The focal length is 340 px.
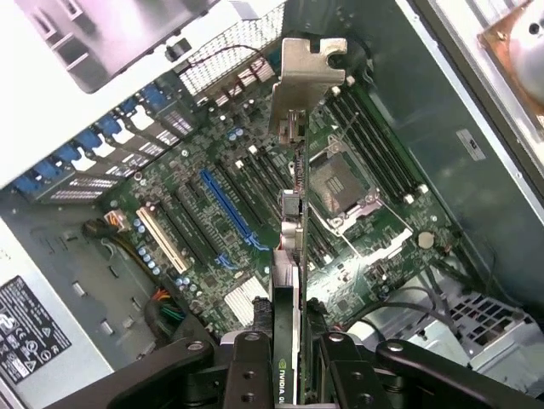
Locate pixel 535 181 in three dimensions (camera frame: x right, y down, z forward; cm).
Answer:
(19.4, -1.7, 24.4)

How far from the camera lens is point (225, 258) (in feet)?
1.25

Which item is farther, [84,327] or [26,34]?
[26,34]

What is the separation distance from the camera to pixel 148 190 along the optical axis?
385 millimetres

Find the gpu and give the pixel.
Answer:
(292,256)

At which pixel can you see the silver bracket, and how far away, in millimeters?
(305, 77), 119 millimeters

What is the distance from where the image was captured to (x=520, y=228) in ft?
0.92

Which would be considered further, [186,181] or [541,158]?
[541,158]

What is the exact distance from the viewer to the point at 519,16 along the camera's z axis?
1.316ft

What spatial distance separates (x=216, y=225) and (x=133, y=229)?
9.6cm

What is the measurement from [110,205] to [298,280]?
1.033ft

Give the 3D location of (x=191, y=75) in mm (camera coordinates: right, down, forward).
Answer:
(-72, -116, 300)

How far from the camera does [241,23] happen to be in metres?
0.26

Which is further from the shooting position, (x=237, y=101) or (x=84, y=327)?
(x=237, y=101)

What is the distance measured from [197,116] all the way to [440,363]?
340mm

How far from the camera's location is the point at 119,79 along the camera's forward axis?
23.4cm

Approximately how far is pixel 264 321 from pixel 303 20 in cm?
28.9

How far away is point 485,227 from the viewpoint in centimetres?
33.6

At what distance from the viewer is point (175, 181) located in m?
0.39
